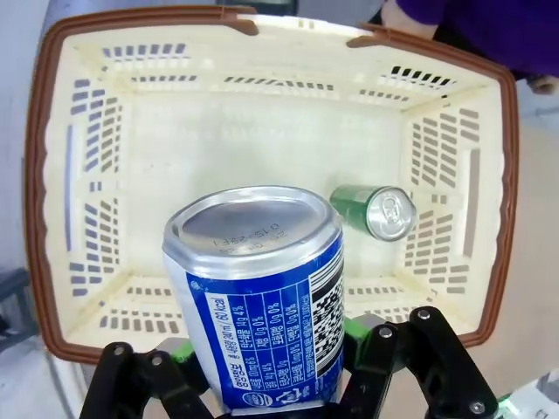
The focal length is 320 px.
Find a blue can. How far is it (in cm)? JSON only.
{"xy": [258, 297], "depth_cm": 8.3}
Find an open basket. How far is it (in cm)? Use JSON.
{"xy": [38, 174], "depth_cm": 17.0}
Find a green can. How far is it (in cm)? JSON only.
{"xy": [376, 209], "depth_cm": 27.8}
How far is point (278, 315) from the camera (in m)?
0.086
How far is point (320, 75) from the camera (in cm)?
28.9
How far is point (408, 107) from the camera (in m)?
0.382
